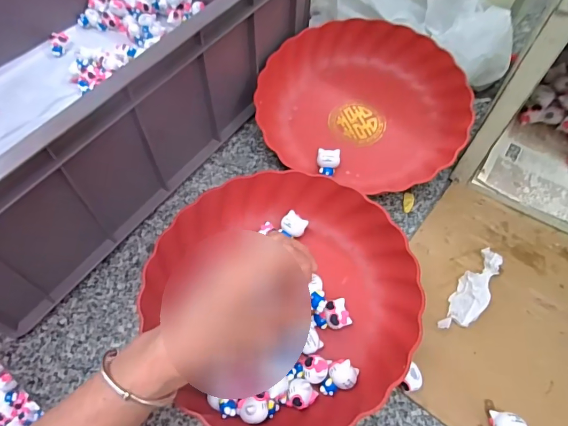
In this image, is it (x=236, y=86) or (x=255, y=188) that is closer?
(x=255, y=188)

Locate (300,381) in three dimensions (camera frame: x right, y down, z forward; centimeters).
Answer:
(1.4, 14.1, 34.2)

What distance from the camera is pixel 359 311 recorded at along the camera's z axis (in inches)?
15.35

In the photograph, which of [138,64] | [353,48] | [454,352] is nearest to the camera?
[138,64]

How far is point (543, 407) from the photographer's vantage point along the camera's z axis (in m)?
0.350

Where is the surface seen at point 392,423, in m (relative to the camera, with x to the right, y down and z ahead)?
(0.093, 0.179, 0.351)

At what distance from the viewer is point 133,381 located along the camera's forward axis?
27.8 centimetres

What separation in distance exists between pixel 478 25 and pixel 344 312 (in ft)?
1.244

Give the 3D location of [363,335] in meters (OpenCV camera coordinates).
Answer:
(0.072, 0.111, 0.374)

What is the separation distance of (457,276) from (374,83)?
0.909ft

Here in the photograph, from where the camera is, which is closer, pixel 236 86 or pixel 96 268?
pixel 96 268

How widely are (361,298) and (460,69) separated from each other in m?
0.304

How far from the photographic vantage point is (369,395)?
1.083 feet

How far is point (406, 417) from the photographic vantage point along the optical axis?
35.3 cm

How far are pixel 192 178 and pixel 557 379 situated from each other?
1.364 ft

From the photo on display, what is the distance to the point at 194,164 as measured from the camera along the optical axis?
0.490 m

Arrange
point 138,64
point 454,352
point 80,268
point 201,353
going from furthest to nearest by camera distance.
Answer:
1. point 80,268
2. point 454,352
3. point 138,64
4. point 201,353

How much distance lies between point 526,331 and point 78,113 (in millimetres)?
434

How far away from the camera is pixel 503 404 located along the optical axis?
1.148 feet

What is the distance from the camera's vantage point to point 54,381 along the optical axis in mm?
370

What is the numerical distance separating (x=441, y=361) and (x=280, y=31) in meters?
0.409

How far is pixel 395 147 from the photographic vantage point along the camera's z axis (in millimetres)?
495

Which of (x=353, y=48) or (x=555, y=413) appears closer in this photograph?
(x=555, y=413)
